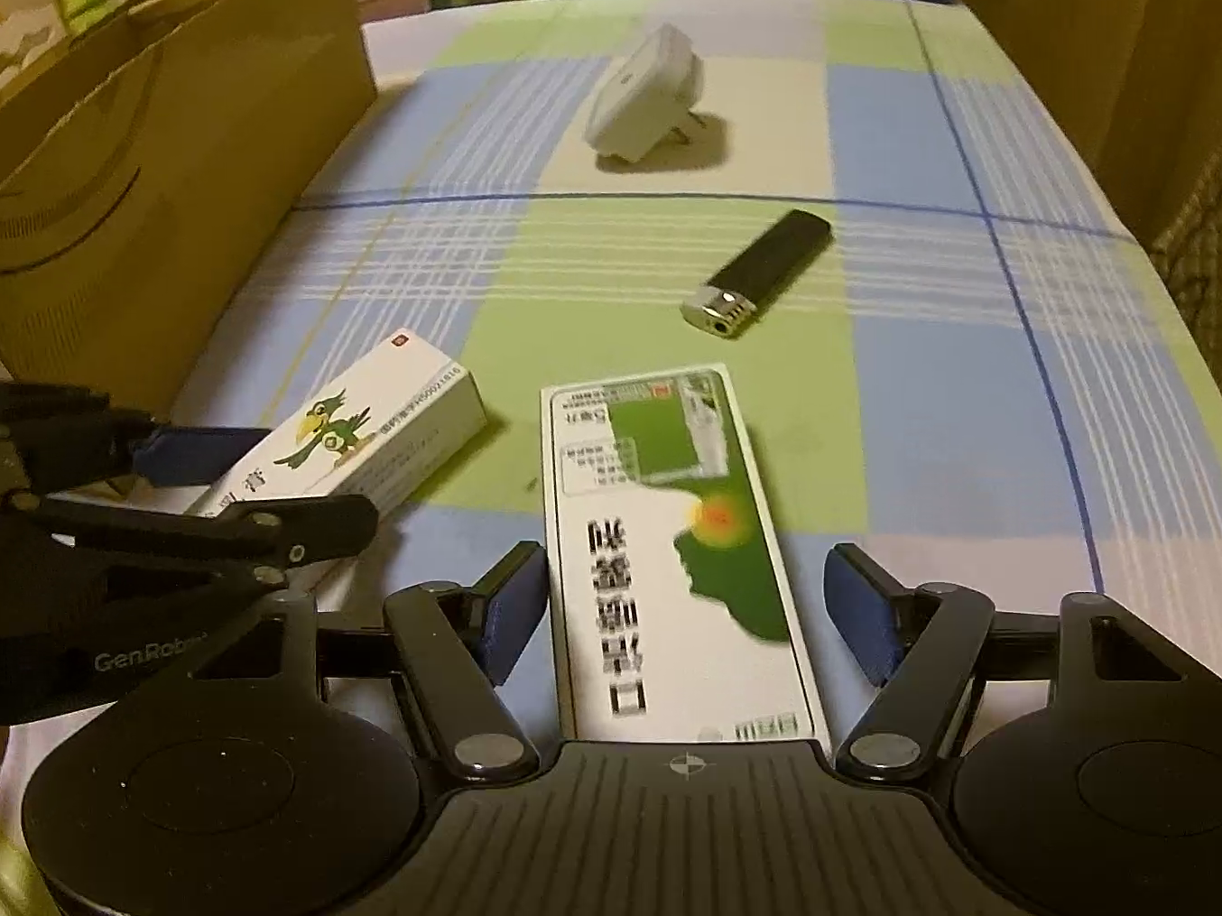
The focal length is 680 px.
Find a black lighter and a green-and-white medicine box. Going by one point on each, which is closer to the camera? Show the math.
Black lighter: at (761, 274), depth ≈ 26.2 cm
Green-and-white medicine box: at (678, 545), depth ≈ 13.3 cm
Compare the depths: 13.3 < 26.2
Closer to the camera: green-and-white medicine box
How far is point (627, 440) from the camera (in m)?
0.151
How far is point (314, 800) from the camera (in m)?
0.045
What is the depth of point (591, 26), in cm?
46.7
